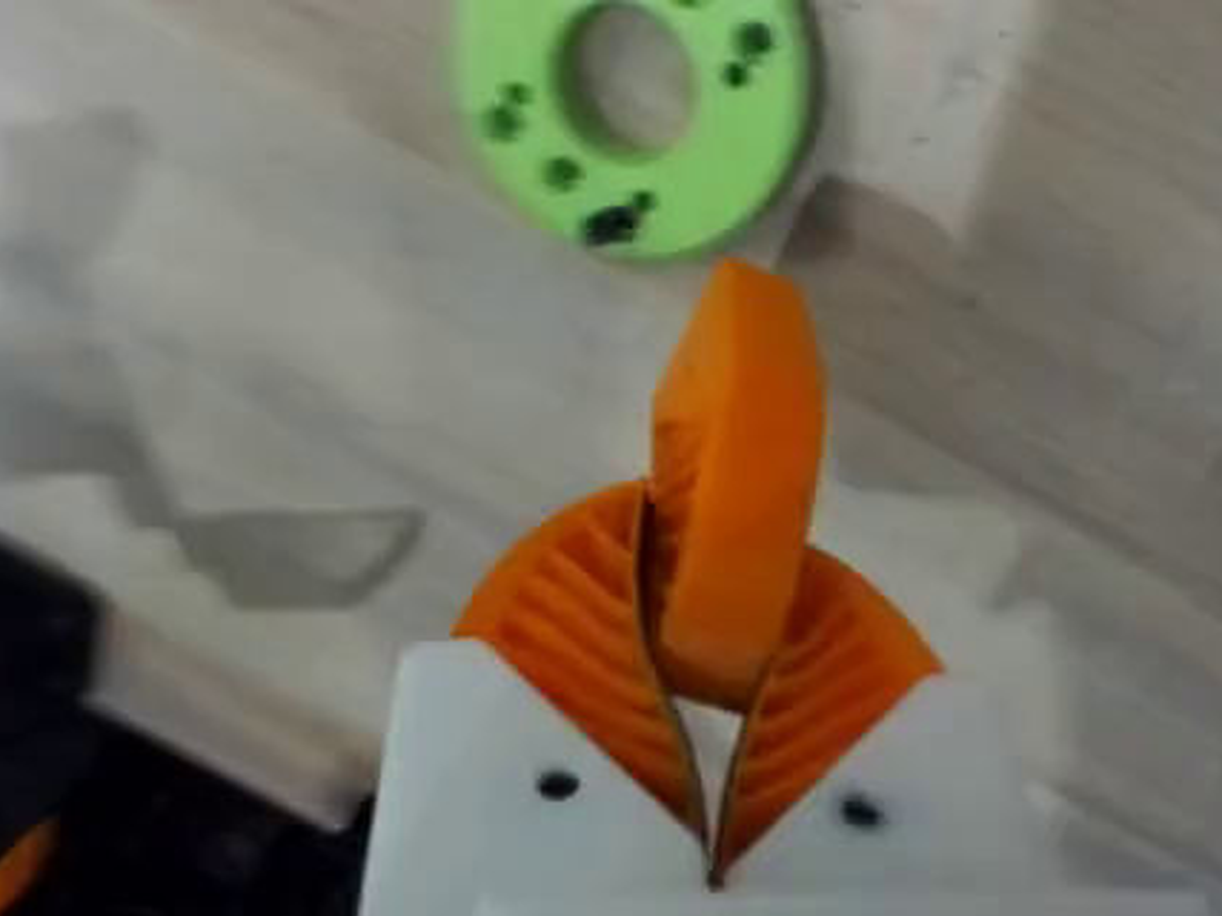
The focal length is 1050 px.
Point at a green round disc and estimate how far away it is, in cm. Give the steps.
Pixel: (648, 204)
Edge pixels: (470, 130), (805, 130)
Size in pixels = 805 − 470 = 335 px
Physical size ≈ 8.6 cm
Distance from the camera = focal length × physical size / size in pixels = 1050 × 8.6 / 335 = 27.0 cm
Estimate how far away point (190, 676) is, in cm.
42.5
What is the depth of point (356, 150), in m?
0.301
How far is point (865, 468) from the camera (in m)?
0.315
